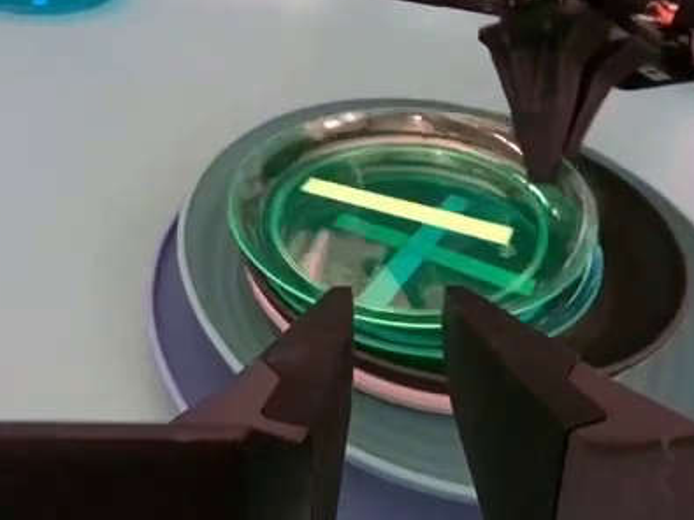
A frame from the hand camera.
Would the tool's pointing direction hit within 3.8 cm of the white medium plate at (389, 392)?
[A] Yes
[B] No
[B]
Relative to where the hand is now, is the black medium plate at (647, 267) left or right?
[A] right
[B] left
[A]
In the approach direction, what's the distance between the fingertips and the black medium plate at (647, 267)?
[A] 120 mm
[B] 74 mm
[A]
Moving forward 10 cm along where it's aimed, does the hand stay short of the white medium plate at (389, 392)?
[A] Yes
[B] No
[B]
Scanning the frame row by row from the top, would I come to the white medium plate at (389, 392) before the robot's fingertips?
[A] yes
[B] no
[B]
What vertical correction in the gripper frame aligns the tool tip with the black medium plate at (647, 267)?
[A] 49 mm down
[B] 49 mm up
[A]
